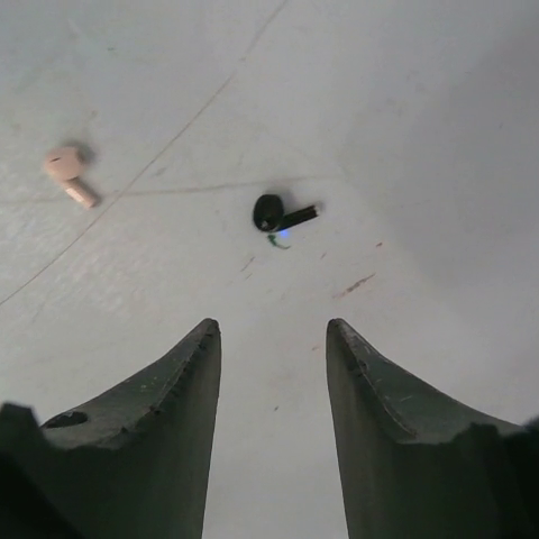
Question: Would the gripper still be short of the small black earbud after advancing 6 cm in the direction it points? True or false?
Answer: true

